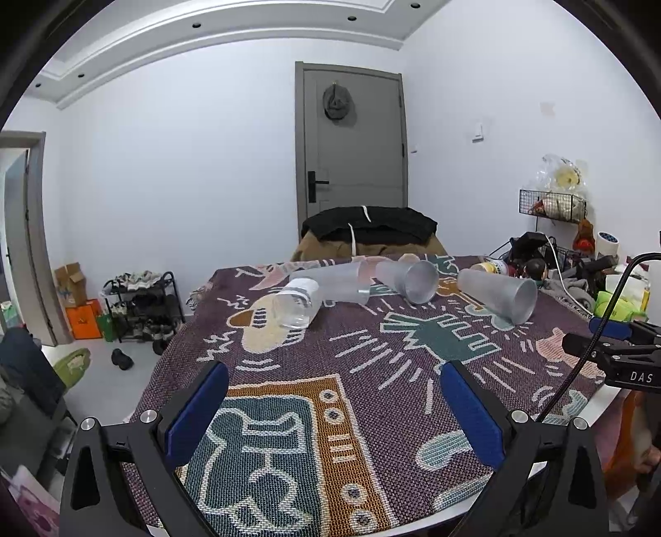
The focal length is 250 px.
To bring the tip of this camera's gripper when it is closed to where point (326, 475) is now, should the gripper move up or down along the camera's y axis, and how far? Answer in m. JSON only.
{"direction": "down", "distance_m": 0.122}

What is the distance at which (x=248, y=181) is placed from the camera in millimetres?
1657

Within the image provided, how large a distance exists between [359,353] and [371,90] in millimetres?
2102

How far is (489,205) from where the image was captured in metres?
1.10

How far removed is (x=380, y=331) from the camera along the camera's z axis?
1.299 ft

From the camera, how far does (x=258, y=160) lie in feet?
5.32

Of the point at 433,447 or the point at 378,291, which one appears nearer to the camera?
the point at 433,447

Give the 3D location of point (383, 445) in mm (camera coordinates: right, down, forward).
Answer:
(47, 145, 198)

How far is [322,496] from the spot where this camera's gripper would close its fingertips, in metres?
0.13

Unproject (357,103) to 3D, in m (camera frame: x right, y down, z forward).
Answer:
(0.198, -1.434, 1.612)

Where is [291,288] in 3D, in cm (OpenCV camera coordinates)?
(-6.6, 0.3, 40.7)

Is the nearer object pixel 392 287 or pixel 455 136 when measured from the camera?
pixel 392 287

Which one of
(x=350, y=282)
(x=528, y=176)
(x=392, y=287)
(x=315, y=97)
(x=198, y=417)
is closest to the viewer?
(x=198, y=417)

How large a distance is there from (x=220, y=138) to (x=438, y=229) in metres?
1.69

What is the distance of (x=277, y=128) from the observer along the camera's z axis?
5.139 ft

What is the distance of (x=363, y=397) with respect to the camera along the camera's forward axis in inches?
10.22

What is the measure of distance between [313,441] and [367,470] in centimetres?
5.7

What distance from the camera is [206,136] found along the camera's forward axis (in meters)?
1.46

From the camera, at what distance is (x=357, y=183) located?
1.84 m

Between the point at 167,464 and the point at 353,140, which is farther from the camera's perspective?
the point at 353,140

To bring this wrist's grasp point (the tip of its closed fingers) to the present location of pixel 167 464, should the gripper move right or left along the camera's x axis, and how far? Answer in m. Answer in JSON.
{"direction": "left", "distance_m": 0.044}

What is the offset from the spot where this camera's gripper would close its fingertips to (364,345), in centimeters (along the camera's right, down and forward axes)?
(4.7, 4.9, 22.8)

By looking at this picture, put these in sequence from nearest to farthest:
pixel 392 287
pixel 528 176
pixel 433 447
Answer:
1. pixel 433 447
2. pixel 392 287
3. pixel 528 176

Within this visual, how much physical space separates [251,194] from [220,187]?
247 mm

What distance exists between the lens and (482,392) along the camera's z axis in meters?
0.08

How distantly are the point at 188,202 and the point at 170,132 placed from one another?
0.61 m

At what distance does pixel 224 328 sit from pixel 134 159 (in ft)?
6.51
